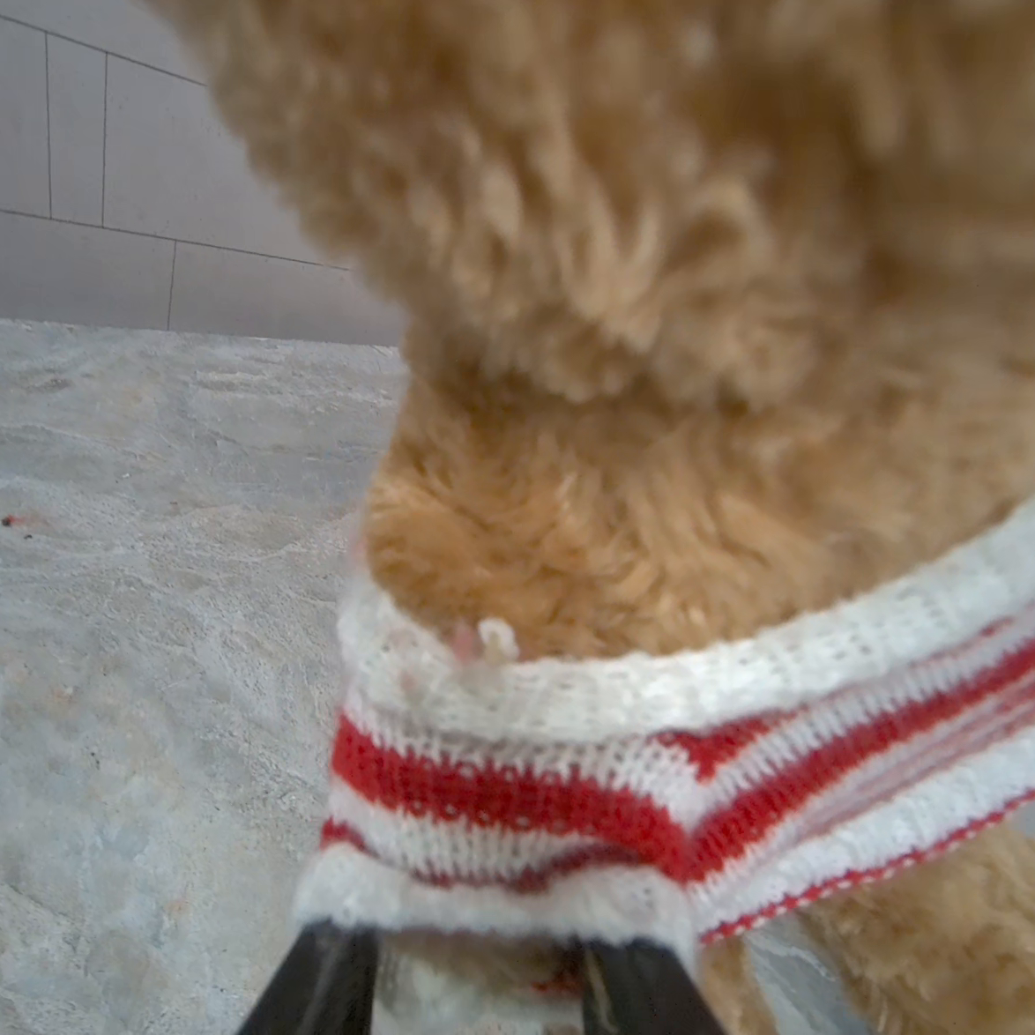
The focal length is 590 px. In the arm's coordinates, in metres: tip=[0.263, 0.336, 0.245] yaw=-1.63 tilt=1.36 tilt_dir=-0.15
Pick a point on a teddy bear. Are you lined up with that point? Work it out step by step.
Teddy bear: at (811, 569)
Spot straight below the gripper: (459, 888)
Error right in the image ≈ 0.018 m
Error up in the image ≈ 0.013 m
Image right, in the arm's axes = (cos(yaw), sin(yaw)) = (cos(-1.63), sin(-1.63)) = (-0.059, -0.998)
Image up, in the arm's axes = (-sin(yaw), cos(yaw)) = (0.998, -0.059)
Move = error right × image right + error up × image up = 0.018 × (-0.059, -0.998) + 0.013 × (0.998, -0.059) = (0.012, -0.019) m
New position = tip + move = (0.263, 0.336) + (0.012, -0.019) = (0.275, 0.317) m
Distance to move = √(0.012² + (-0.019)²) = 0.022 m
Lined up (within 0.02 m)? 0.022 ≥ 0.02, so no
